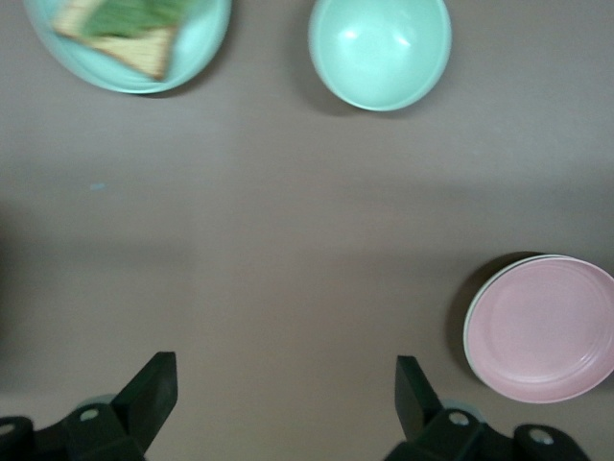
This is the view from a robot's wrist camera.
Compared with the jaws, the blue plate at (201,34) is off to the left.
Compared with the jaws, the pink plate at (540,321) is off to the right.
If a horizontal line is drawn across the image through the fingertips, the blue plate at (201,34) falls above it.
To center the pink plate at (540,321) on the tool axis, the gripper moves 30.9 cm right and 7.8 cm down.
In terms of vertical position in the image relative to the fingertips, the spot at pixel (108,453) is further down.
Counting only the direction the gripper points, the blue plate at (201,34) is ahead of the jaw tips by 25.7 cm.
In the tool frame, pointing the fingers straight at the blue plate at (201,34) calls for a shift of 10.7 cm left and 25.7 cm up.
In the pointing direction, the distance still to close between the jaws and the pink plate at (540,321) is 31.0 cm.
